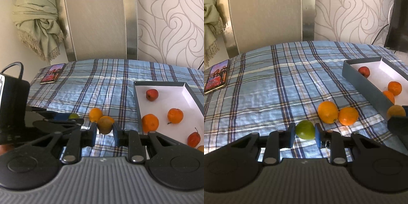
**Which of the spot at pixel (280, 118) and the green fruit near (305, 132) is the camera farther from?**
The spot at pixel (280, 118)

**Which of the spot at pixel (349, 31) and the phone near (216, 78) is the camera farther from?**
The spot at pixel (349, 31)

**Which of the spot at pixel (330, 50) and the spot at pixel (256, 194) is the camera farther from?**
The spot at pixel (330, 50)

